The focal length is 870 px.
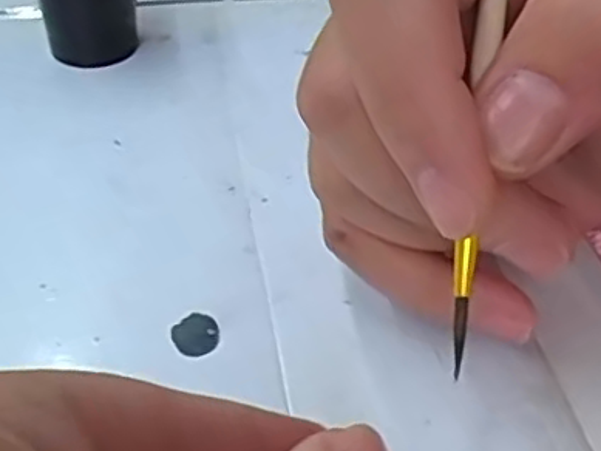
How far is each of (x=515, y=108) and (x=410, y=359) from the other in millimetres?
63

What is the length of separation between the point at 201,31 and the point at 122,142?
0.065 metres

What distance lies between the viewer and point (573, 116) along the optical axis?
0.137 meters

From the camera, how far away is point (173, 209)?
217 millimetres

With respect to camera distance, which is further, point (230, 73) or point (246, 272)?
point (230, 73)

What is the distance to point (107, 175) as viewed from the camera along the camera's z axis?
0.226m

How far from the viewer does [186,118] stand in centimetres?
24.7

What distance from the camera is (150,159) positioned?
9.09 inches

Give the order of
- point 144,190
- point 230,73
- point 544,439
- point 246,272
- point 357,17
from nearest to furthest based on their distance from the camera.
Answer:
point 357,17 → point 544,439 → point 246,272 → point 144,190 → point 230,73

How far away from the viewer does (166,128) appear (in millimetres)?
243

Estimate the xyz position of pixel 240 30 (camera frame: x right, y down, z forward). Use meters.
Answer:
(-0.020, -0.065, 0.287)

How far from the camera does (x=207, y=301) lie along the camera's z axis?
0.193 meters

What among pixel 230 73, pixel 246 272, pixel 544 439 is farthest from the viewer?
pixel 230 73

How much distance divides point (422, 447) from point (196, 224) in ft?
0.258

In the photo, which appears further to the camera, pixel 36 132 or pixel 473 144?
pixel 36 132

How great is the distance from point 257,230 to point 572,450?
0.086m

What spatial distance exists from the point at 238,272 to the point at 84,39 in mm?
109

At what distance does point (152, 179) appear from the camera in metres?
0.225

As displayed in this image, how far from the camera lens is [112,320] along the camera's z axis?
0.188 m

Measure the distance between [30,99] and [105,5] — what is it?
4.4cm

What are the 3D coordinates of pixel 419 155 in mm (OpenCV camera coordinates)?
(19, -11, 136)

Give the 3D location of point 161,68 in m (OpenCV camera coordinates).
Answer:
(-0.043, -0.049, 0.269)

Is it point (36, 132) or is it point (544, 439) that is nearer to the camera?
point (544, 439)
